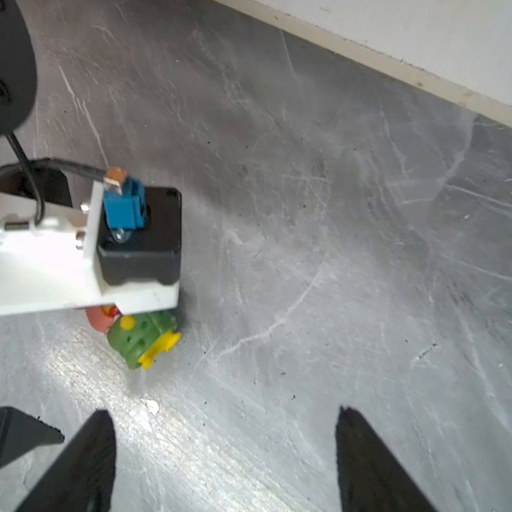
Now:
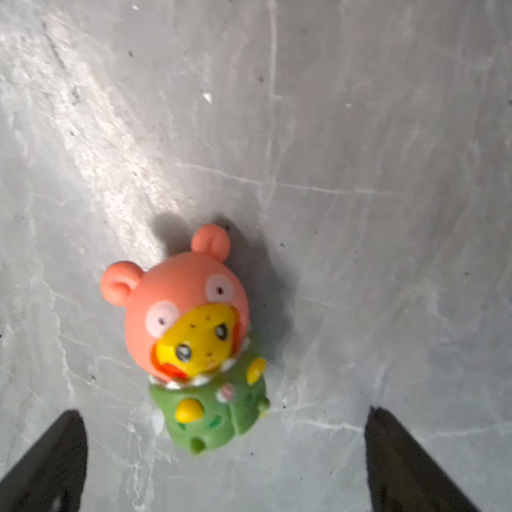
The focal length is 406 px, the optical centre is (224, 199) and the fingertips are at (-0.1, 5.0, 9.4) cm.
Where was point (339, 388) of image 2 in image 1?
[224, 317]
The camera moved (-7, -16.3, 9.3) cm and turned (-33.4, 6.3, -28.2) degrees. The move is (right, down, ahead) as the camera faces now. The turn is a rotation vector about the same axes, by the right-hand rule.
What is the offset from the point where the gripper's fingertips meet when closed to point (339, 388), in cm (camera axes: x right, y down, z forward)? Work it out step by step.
Match in image 1: (224, 317)
Lens distortion: small
Corrected for the turn = (224, 317) rotated by (33.4, -6.3, 28.2) degrees = (182, 57)
Disparity in y = 57 - 388 = -331 px
Pixels from centre = 57 - 199 = -142 px
Depth = (focal length * move down - pixels from centre * move ahead) / disparity = (406 * (-16.3) - (-142) * 9.3) / (-331) = (-6617.8 - (-1320.6)) / (-331) = -5297.2 / (-331) = 16.0 cm
Right of the camera ≈ 4.5 cm
Down from the camera ≈ 7.0 cm
From the fingertips = (right, down, depth) - fingertips = (4.5, 7.0, 16.0) - (-0.1, 5.0, 9.4) = (4.6, 2.0, 6.6) cm
Between the fingers? no
